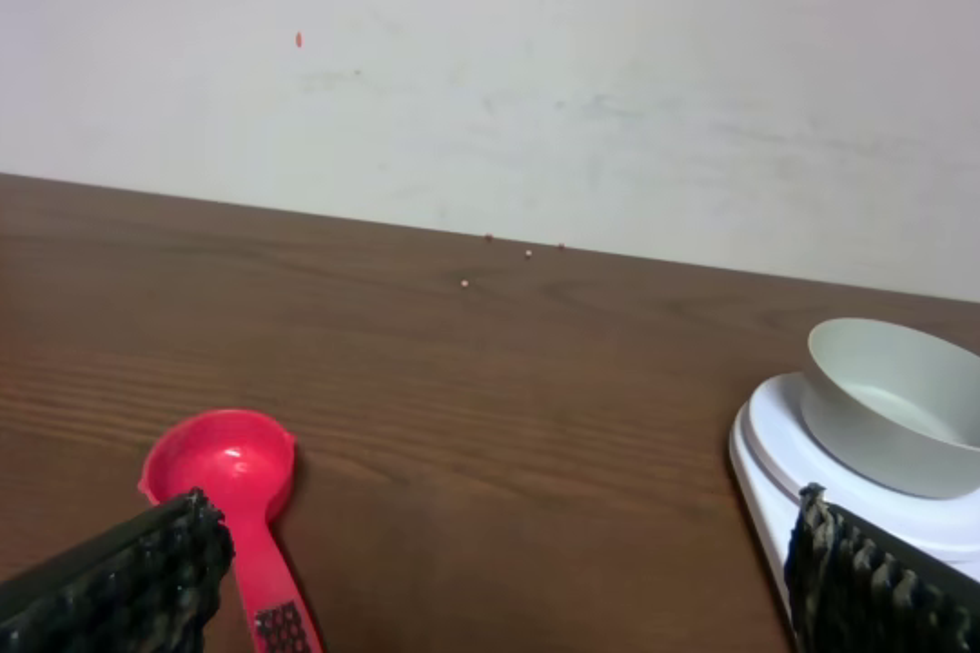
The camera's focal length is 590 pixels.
Compare the red scoop at (x=225, y=481) and the empty pale bowl at (x=924, y=407): which one is farther from the gripper's fingertips? The empty pale bowl
Moving the red scoop at (x=225, y=481) toward the white scale at (x=781, y=476): is that a move to the left or to the right in this view? Right
